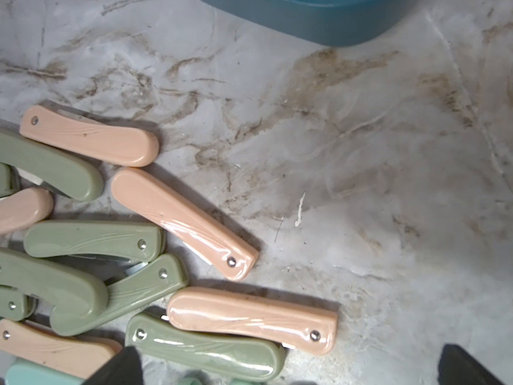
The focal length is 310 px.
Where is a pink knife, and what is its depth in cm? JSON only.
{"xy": [251, 317], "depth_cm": 16.8}
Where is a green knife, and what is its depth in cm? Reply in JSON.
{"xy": [204, 347], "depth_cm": 17.4}
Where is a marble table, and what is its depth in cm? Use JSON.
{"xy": [451, 199], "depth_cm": 15.7}
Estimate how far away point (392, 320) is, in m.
0.163
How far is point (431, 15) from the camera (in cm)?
15.8
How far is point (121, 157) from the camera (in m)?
0.183
